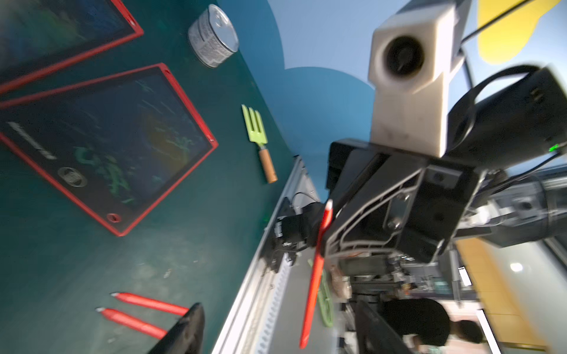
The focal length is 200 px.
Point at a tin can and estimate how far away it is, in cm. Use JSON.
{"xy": [213, 37], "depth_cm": 34.8}
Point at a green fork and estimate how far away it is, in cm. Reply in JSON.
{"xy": [256, 128], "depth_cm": 49.1}
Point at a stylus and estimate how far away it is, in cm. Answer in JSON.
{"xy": [316, 276], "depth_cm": 12.6}
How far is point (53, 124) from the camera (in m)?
0.195
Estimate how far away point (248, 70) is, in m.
0.523
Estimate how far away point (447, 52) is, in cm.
10.3
